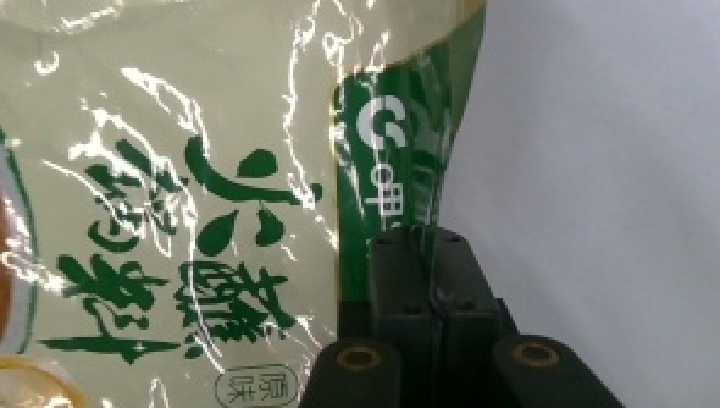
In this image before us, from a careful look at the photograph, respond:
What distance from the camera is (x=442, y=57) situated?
9.3 cm

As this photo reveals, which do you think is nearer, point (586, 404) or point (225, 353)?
point (586, 404)

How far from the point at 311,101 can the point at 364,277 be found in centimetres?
3.2

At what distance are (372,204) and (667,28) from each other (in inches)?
2.98

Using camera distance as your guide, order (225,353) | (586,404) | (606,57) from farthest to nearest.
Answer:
1. (606,57)
2. (225,353)
3. (586,404)

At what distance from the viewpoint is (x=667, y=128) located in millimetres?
111

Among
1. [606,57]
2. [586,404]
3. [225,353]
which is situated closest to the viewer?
[586,404]

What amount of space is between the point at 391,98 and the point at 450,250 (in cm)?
2.9

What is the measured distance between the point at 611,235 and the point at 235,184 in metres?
0.077

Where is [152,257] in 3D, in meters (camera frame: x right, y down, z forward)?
(-0.037, 0.010, 0.094)

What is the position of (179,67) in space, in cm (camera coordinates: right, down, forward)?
(-3.2, -2.4, 9.6)

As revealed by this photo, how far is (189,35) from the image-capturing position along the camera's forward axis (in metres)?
0.097

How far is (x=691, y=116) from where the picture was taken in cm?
11.1

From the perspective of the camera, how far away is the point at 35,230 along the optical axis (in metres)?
0.095

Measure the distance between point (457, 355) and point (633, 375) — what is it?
0.056 metres

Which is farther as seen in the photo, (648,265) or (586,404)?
(648,265)

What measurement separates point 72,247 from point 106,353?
20 millimetres

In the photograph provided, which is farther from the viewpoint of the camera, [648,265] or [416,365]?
[648,265]

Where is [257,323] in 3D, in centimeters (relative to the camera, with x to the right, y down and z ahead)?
(-1.8, 2.1, 9.3)

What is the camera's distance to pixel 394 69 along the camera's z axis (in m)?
0.094

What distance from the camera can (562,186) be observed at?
112mm

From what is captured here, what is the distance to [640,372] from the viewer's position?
0.354ft

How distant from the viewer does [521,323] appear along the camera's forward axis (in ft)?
0.364
